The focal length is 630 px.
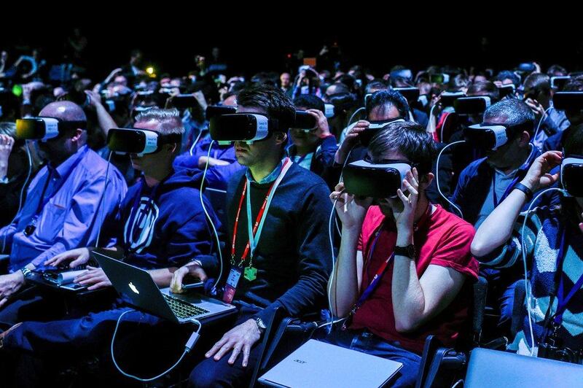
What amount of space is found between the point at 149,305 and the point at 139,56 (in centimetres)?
844

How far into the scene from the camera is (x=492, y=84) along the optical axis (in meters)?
4.20

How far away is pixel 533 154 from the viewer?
2.89 metres

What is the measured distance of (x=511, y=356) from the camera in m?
1.33

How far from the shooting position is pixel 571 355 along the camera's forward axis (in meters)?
1.68

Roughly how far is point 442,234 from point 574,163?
17.1 inches

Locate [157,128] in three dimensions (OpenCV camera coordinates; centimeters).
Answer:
(-61, -30, 286)

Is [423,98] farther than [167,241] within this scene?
Yes

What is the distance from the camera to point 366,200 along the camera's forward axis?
6.37 ft

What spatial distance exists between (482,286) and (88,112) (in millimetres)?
3360

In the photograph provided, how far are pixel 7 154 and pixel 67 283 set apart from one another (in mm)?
1387

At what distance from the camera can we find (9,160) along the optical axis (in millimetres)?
3645

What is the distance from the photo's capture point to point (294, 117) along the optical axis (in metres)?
2.53

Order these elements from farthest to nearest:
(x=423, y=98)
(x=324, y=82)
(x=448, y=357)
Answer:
(x=324, y=82), (x=423, y=98), (x=448, y=357)

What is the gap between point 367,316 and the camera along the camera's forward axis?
78.1 inches

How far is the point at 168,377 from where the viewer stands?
249 cm

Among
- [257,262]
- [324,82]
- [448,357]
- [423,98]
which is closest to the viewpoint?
[448,357]

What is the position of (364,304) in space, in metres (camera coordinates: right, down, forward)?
(0.23, 0.35, 2.00)

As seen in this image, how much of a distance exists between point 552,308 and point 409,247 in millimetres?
467

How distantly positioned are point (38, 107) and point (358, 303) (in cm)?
423

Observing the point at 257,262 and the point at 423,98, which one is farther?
the point at 423,98

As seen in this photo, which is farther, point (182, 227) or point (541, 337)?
point (182, 227)

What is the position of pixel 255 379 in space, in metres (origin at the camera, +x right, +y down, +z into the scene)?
(-0.10, 0.54, 1.82)
